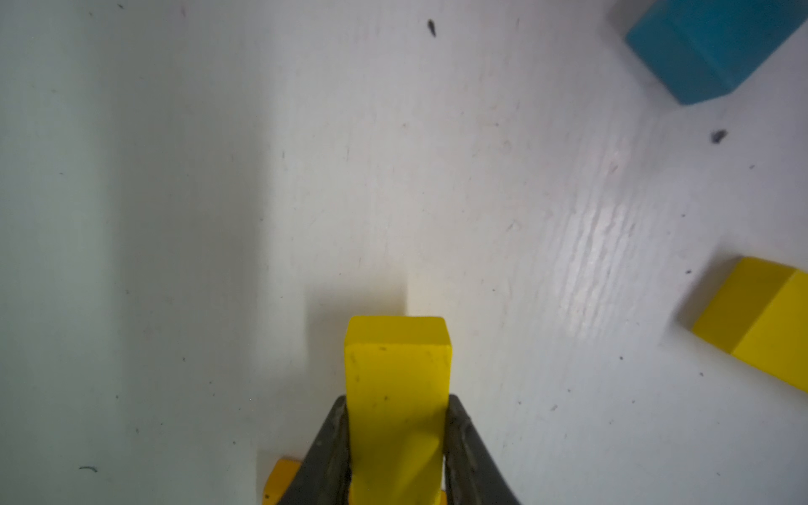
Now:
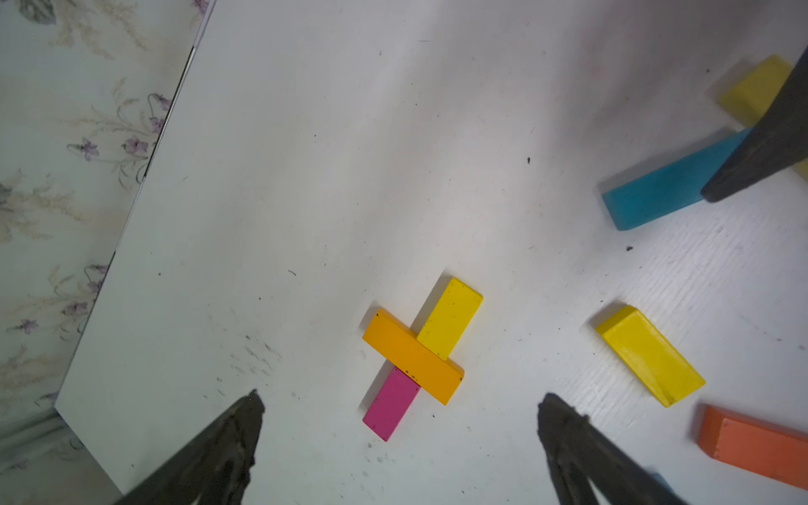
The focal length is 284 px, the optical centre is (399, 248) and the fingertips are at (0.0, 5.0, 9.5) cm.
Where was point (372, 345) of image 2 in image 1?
out of view
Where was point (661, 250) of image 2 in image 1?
[782, 120]
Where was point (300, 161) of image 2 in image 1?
out of view
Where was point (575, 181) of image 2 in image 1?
[551, 33]
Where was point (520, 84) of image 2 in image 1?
out of view
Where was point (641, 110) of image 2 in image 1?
out of view
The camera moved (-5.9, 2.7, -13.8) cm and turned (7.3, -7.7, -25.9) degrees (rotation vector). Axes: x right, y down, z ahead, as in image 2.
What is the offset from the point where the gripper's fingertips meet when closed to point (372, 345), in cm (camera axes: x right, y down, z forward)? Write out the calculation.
Match in image 1: out of view, so can't triangulate
Depth by eye ≈ 25.7 cm
Right of the camera ≈ -2.4 cm
Down from the camera ≈ 8.2 cm
Offset = (right, down, depth) - fingertips = (-2.4, 8.2, 25.7) - (0.0, 5.0, 9.5) = (-2.4, 3.2, 16.2) cm
If I closed now, would that point be between the fingertips? no
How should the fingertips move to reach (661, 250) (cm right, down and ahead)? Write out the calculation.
Match in image 1: (782, 120)
Lens distortion: small
Without the rotation = (782, 120) rotated by (-7.3, 7.7, 25.9) degrees = (924, 361)
Disparity in x = 924 - 661 = 263 px
Pixels from centre = 924 - 399 = 525 px
Depth = (focal length * move right - pixels from centre * move ahead) / disparity = (284 * (-5.9) - 525 * (-13.8)) / 263 = (-1675.6 - (-7245)) / 263 = 5569.4 / 263 = 21.2 cm
Right of the camera = (x - centre x) * depth / focal length = (661 - 399) * 21.2 / 284 = 19.6 cm
Down from the camera = (y - centre y) * depth / focal length = (250 - 248) * 21.2 / 284 = 0.1 cm
Offset = (right, down, depth) - fingertips = (19.6, 0.1, 21.2) - (0.0, 5.0, 9.5) = (19.6, -4.9, 11.7) cm
If I closed now, would that point be between the fingertips? no
